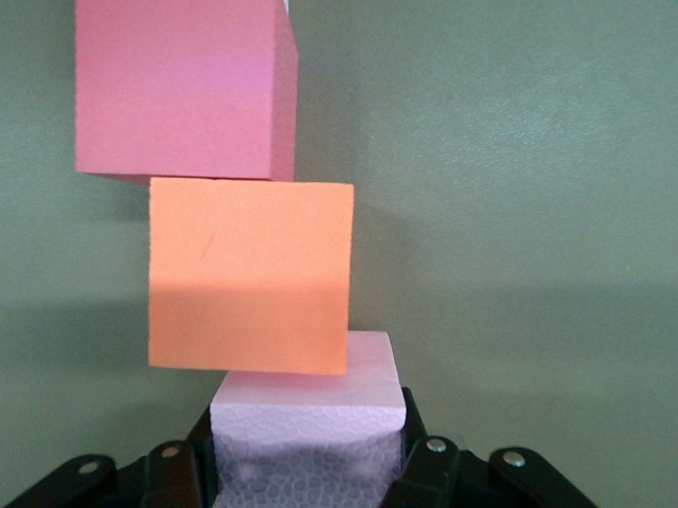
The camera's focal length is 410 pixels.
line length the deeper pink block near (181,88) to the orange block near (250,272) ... 2 inches
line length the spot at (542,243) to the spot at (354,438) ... 5 inches
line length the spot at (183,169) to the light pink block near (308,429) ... 3 inches
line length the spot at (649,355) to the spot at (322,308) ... 6 inches
